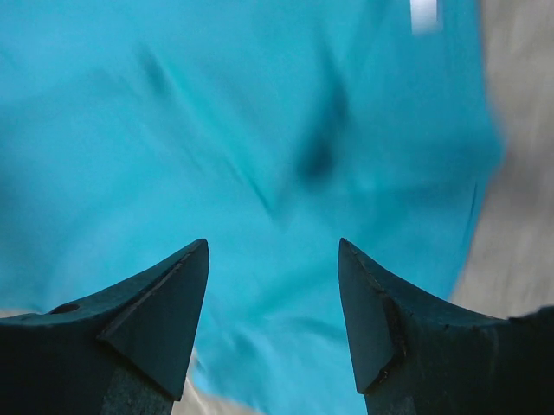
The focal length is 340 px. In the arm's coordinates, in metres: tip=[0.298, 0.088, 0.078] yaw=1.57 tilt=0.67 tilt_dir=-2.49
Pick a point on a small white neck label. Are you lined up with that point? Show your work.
Small white neck label: at (424, 13)
Going straight down, the gripper lands at: (323, 201)
Error right in the picture ≈ 0.044 m
Error up in the picture ≈ 0.098 m
Picture right, in the arm's axes = (cos(yaw), sin(yaw)) = (cos(1.57), sin(1.57)) = (0.001, 1.000)
Picture up, in the arm's axes = (-sin(yaw), cos(yaw)) = (-1.000, 0.001)
Move = error right × picture right + error up × picture up = 0.044 × (0.001, 1.000) + 0.098 × (-1.000, 0.001) = (-0.098, 0.044) m
Goal = tip + move = (0.298, 0.088) + (-0.098, 0.044) = (0.200, 0.132) m
Length of the move = √((-0.098)² + 0.044²) = 0.107 m
Lined up (within 0.02 m)? 0.107 ≥ 0.02, so no
